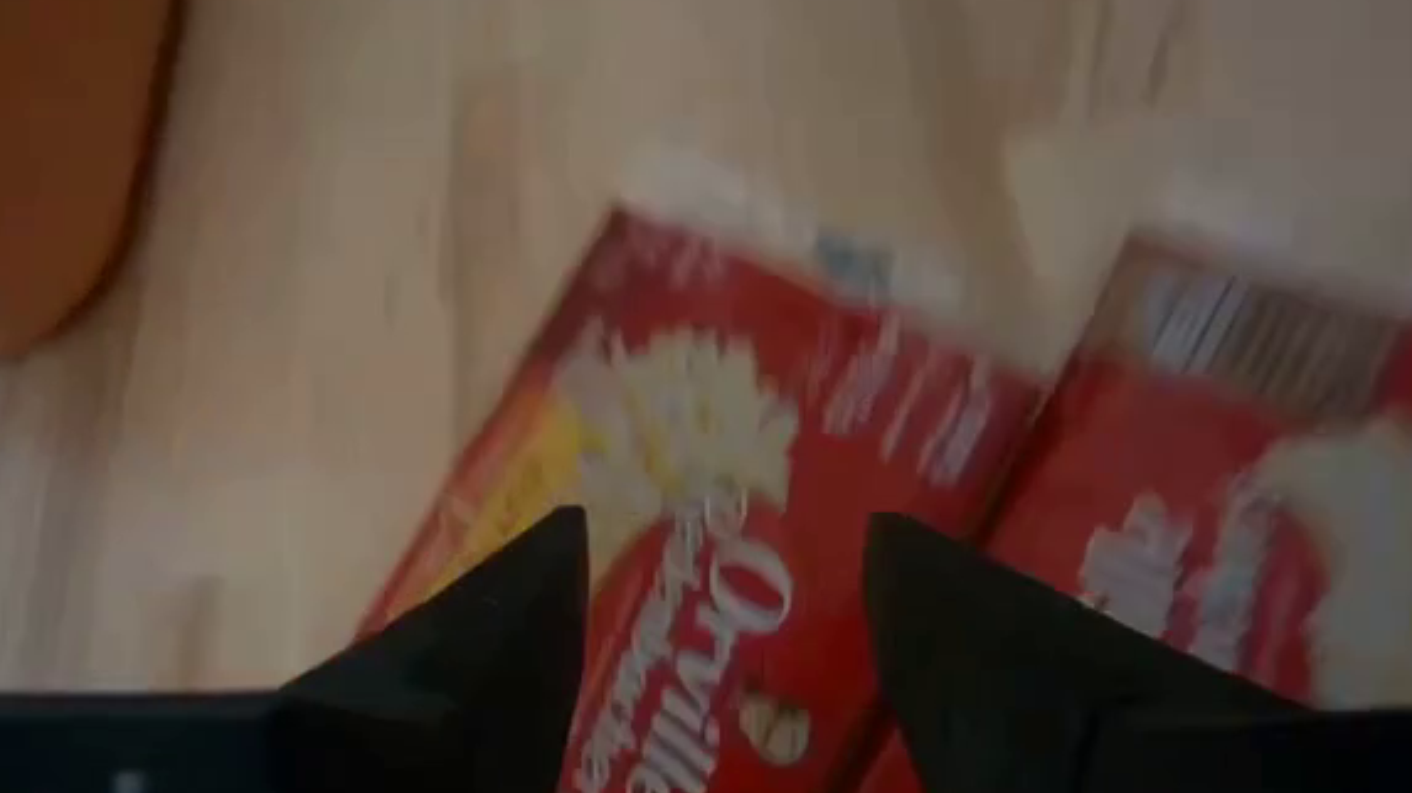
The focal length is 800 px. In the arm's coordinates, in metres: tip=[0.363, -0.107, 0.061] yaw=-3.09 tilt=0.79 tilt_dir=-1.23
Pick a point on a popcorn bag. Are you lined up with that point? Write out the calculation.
Popcorn bag: at (1221, 506)
Where the gripper would land if lowered vertically: (788, 603)
Offset right in the image ≈ 0.073 m
Offset up in the image ≈ 0.011 m
Image right, in the arm's axes = (cos(yaw), sin(yaw)) = (cos(-3.09), sin(-3.09)) = (-0.999, -0.052)
Image up, in the arm's axes = (-sin(yaw), cos(yaw)) = (0.052, -0.999)
Move = offset right × image right + offset up × image up = 0.073 × (-0.999, -0.052) + 0.011 × (0.052, -0.999) = (-0.072, -0.015) m
Target = tip + move = (0.363, -0.107) + (-0.072, -0.015) = (0.291, -0.122) m
Length of the move = √((-0.072)² + (-0.015)²) = 0.074 m
Lined up (within 0.02 m)? 0.074 ≥ 0.02, so no
